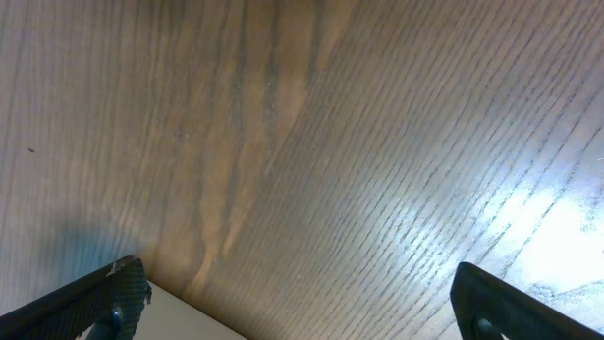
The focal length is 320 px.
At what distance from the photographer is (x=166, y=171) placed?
227mm

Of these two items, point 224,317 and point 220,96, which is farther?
point 224,317

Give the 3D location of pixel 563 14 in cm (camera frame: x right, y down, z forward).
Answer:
(12.2, -7.3, 15.0)

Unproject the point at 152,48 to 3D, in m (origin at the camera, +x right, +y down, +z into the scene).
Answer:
(-0.094, -0.076, 0.197)

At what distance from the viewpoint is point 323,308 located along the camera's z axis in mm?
240

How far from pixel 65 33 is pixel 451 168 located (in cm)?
26.0

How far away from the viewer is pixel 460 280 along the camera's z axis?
0.09 m

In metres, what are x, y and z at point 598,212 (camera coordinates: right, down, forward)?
(0.163, 0.023, 0.177)

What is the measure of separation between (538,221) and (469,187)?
0.143ft

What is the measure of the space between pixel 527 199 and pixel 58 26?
311 mm

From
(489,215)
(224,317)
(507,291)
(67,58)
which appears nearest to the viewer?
(507,291)

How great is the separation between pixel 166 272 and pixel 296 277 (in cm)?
11.2

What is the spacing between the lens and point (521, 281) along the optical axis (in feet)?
0.66

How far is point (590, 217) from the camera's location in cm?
17.9

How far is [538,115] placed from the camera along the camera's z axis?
0.546ft

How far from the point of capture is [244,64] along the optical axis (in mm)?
189

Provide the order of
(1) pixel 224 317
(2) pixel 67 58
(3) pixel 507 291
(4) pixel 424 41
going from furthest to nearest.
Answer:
(1) pixel 224 317 > (2) pixel 67 58 > (4) pixel 424 41 > (3) pixel 507 291

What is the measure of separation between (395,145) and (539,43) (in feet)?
0.27

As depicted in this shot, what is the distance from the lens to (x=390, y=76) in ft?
0.57

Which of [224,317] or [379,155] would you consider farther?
[224,317]

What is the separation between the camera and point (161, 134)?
0.22 m

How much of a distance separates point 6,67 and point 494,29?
1.042ft
